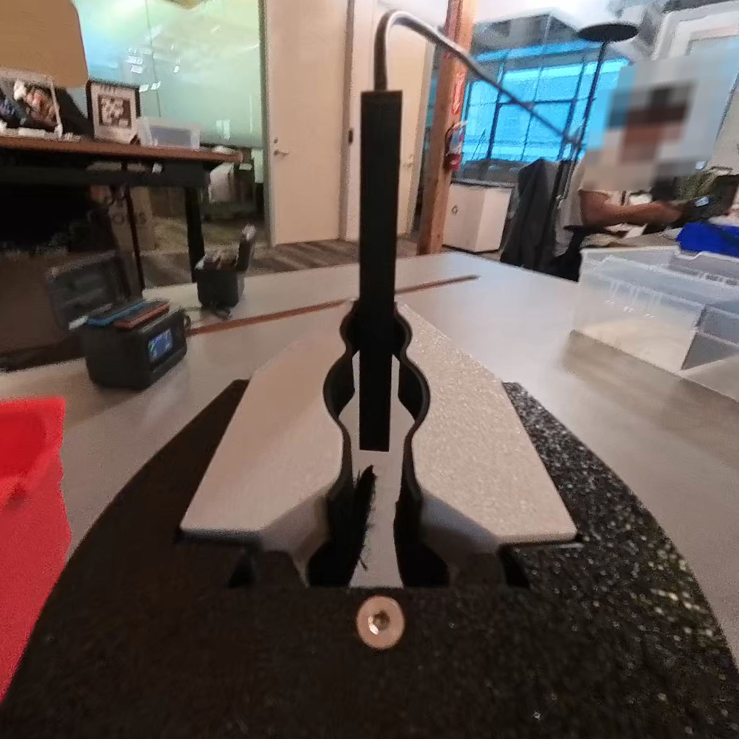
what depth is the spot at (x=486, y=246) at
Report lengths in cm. 467.0cm
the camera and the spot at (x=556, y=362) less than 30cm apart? no
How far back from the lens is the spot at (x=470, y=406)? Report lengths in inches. 3.5in
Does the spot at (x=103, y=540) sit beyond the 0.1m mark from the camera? no
